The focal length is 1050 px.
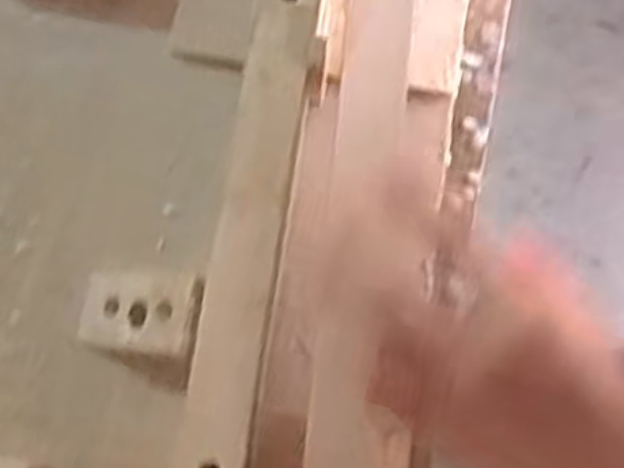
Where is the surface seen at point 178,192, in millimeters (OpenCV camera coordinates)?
(-66, -21, 523)

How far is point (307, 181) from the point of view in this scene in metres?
0.528

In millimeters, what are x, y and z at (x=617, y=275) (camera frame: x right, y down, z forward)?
(398, 53, 1360)

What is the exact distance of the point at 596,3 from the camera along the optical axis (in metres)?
1.443

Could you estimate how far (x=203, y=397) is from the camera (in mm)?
453

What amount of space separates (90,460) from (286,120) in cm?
18.4

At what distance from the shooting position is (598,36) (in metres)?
1.432

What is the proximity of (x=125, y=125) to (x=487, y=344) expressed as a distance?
0.243 metres

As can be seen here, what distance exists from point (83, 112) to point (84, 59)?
29 millimetres

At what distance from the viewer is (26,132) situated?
1.770 feet

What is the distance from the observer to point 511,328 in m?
0.383

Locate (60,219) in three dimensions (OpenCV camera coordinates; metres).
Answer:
(-0.125, -0.008, 0.528)

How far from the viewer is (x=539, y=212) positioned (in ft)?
4.495

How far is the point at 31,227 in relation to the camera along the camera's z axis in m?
0.528

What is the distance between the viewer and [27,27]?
0.548 m

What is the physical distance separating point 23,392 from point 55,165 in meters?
0.113
